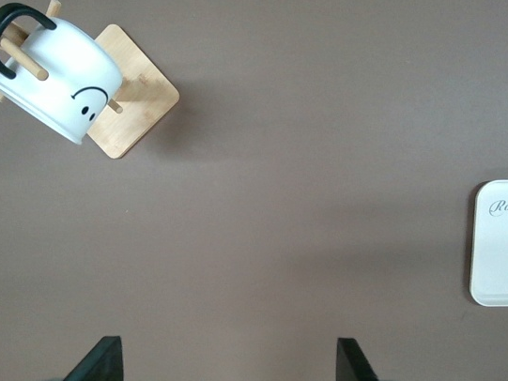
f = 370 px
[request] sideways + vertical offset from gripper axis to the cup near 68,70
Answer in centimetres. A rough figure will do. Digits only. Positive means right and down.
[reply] (-16, -18)
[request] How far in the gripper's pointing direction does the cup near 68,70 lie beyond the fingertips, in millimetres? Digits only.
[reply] 182
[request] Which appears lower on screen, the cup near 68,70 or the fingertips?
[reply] the fingertips
